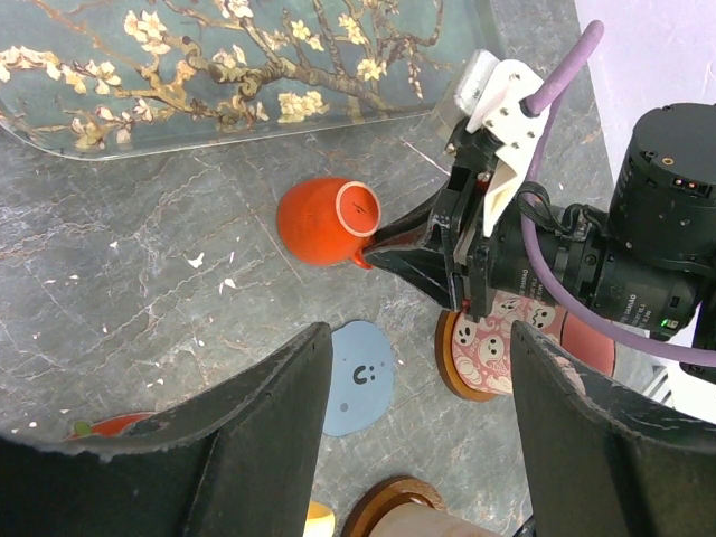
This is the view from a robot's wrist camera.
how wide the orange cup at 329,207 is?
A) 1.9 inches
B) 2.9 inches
B
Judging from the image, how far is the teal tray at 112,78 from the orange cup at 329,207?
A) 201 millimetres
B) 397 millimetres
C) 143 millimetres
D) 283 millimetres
C
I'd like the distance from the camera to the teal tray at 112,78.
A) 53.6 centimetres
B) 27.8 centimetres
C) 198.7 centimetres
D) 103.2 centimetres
B
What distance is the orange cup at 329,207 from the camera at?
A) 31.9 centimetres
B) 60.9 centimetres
A
